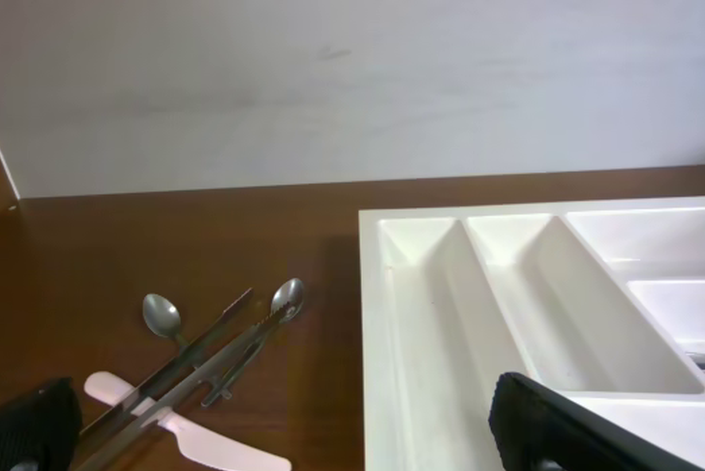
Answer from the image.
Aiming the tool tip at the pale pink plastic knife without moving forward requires 5.1 cm left and 16.3 cm down.
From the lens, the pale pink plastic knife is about 27.4 cm away.
